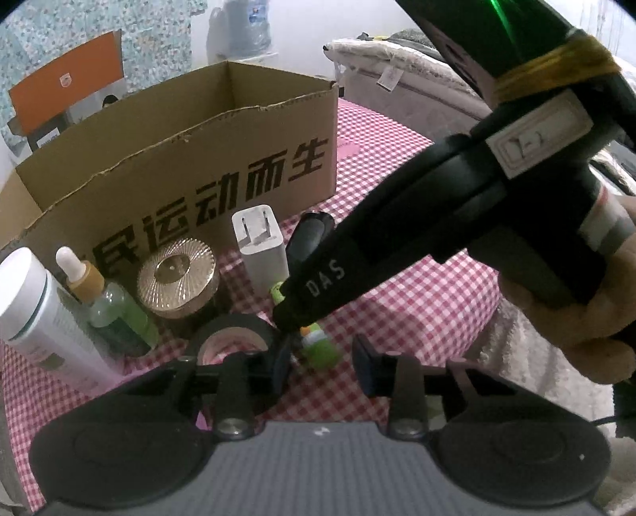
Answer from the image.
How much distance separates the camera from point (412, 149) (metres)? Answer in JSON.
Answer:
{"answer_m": 0.356}
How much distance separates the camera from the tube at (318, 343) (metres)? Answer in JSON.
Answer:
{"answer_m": 0.175}
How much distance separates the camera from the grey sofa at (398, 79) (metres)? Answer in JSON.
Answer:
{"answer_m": 0.599}
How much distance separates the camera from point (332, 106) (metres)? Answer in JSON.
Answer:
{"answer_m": 0.210}
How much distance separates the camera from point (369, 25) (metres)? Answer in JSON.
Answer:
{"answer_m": 1.859}
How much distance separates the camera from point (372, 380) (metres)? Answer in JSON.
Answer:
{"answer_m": 0.101}
